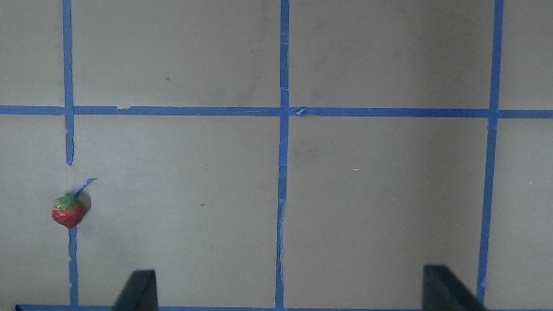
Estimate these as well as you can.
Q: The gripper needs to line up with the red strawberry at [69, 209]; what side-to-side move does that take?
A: 21.8 centimetres left to line up with the red strawberry at [69, 209].
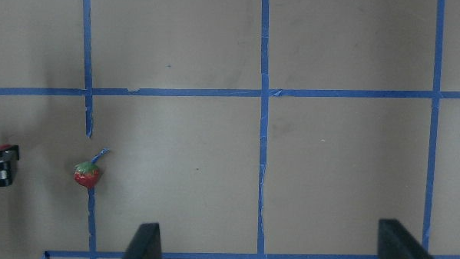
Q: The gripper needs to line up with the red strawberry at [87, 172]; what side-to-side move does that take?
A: 22.0 centimetres left to line up with the red strawberry at [87, 172].
